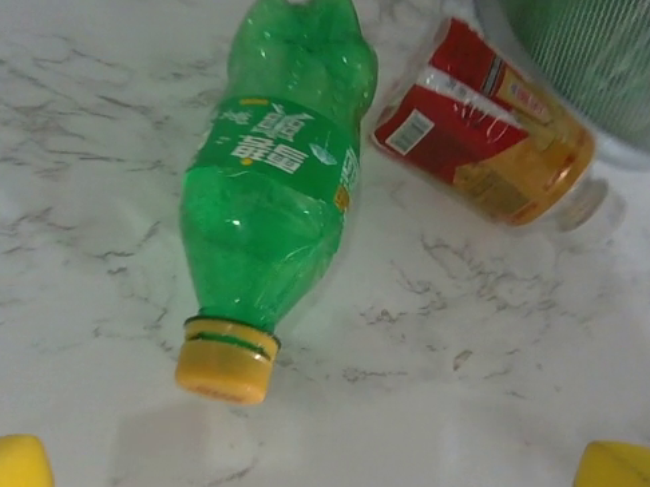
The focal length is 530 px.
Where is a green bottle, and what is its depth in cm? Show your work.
Position in the image: (276, 238)
Opposite edges: (186, 169), (345, 212)
Apparent size = √((345 - 186)² + (212 - 169)²) = 165 px
Physical size ≈ 5.5 cm
Depth = focal length · physical size / apparent size = 530 · 5.5 / 165 = 17.7 cm
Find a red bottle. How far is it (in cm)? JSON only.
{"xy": [482, 138], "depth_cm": 23.1}
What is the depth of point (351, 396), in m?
0.215
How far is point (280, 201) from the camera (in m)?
0.166
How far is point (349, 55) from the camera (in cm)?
19.6
